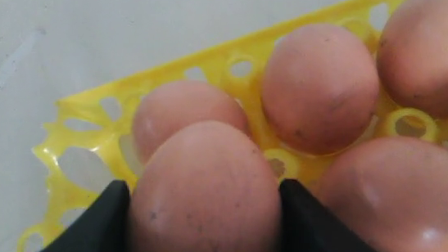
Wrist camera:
Depth reading at the brown egg @ <205, 214>? 9.1 cm.
